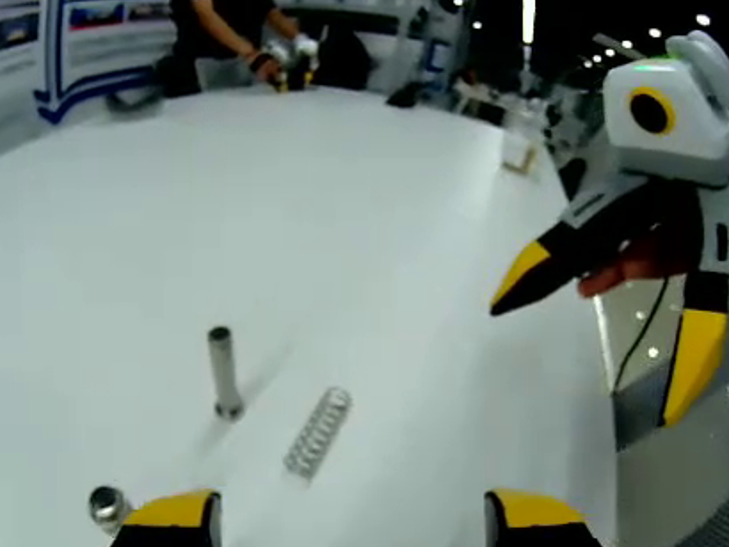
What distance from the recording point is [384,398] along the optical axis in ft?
0.71

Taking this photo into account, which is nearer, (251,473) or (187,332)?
(251,473)

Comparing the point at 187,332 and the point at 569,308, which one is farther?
the point at 569,308

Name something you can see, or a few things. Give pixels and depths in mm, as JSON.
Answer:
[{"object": "pin", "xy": [221, 373], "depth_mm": 165}]

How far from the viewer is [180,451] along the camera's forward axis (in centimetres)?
15.9

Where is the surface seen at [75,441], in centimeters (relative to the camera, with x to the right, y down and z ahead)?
(-15.6, 8.6, 14.4)

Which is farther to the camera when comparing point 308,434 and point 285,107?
point 285,107

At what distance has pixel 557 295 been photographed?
357mm

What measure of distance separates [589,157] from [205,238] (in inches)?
46.63

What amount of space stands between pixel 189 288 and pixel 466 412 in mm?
218

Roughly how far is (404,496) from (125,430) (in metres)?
0.15

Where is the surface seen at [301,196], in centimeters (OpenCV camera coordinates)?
(-7.5, -9.4, 44.3)

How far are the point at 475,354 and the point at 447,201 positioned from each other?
30.3 centimetres

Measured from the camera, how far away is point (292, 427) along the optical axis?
18.7 cm

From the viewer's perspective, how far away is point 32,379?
16.5cm

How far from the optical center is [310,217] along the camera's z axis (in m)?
0.40

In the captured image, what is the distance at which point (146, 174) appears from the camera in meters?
0.45

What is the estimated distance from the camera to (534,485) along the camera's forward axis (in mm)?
175
